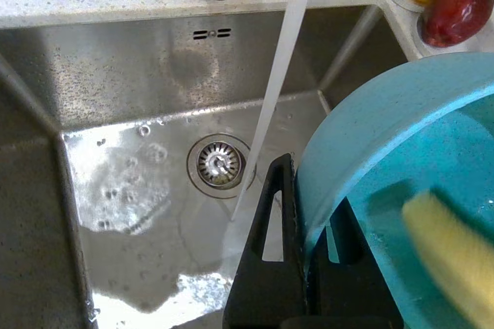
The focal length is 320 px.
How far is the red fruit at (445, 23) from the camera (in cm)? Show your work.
True size ≈ 7.3 cm
Endpoints: (422, 23), (485, 23)
Size in the image = 485 - 422 = 63 px
Distance = focal length * true size / size in the image = 320 * 7.3 / 63 = 37.1 cm
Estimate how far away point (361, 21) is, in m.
0.454
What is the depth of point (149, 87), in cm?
45.5
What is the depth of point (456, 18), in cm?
36.8
